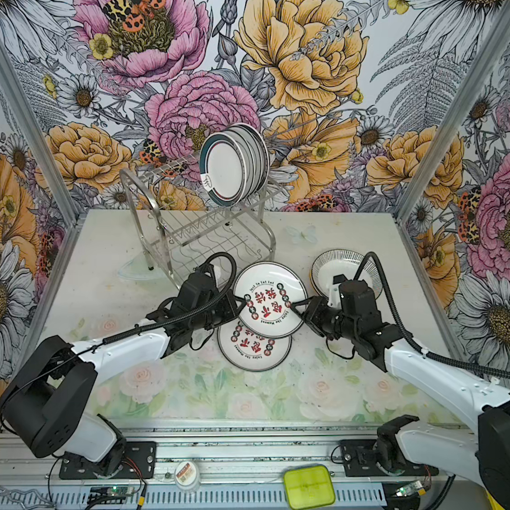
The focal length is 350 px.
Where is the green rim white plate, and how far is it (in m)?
(227, 170), 0.809 m
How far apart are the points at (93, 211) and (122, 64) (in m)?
0.55
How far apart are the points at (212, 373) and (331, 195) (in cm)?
73.4
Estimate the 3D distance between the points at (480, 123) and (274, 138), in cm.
53.6
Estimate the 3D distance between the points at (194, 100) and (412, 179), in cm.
76.7
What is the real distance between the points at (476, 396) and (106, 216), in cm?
114.1
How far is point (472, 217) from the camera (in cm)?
93.1
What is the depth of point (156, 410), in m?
0.82
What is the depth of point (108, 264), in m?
1.11
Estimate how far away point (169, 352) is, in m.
0.65
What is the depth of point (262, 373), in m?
0.88
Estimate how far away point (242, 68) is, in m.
0.90
